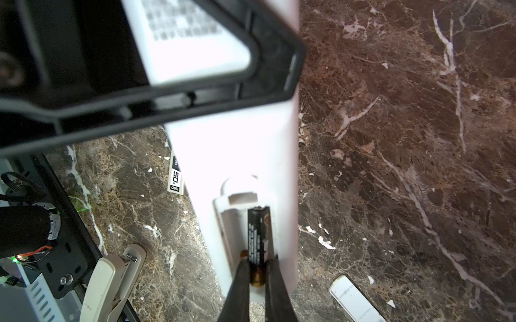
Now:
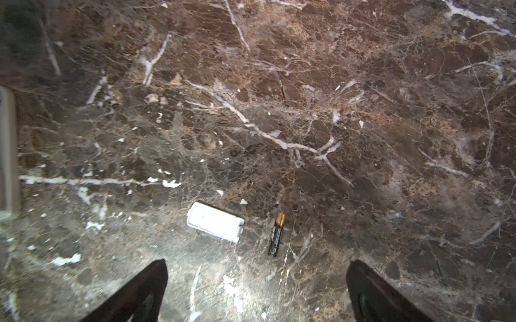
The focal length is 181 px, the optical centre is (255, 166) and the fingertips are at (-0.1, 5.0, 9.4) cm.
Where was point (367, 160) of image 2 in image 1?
out of view
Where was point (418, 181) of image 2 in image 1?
out of view
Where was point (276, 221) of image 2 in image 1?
out of view
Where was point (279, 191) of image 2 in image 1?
[436, 317]
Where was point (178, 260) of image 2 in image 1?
[307, 315]
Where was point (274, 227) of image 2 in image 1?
out of view
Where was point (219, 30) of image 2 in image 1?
[437, 116]
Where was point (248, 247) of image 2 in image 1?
out of view
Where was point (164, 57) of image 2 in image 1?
[365, 119]
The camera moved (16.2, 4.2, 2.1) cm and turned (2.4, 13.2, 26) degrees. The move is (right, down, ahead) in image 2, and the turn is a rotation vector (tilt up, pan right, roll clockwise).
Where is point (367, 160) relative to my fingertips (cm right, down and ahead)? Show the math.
Match in image 1: out of view, so can't triangulate
Depth by eye: about 21.0 cm
Right of the camera = (x - centre x) * depth / focal length = (367 - 255) * 21.0 / 181 = 13.0 cm
Down from the camera = (y - centre y) * depth / focal length = (160 - 166) * 21.0 / 181 = -0.7 cm
Offset = (right, down, depth) - fingertips = (13.0, -0.7, 21.0) - (-0.1, 5.0, 9.4) = (13.1, -5.7, 11.6) cm
Would the fingertips close on that exact spot? no
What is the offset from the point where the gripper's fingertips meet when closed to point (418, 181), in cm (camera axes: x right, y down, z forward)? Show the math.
Match in image 1: out of view, so can't triangulate
Depth by eye: about 20.6 cm
Right of the camera = (x - centre x) * depth / focal length = (418 - 255) * 20.6 / 181 = 18.6 cm
Down from the camera = (y - centre y) * depth / focal length = (181 - 166) * 20.6 / 181 = 1.7 cm
Offset = (right, down, depth) - fingertips = (18.6, 1.7, 20.6) - (-0.1, 5.0, 9.4) = (18.7, -3.3, 11.2) cm
Would the fingertips close on that exact spot? no
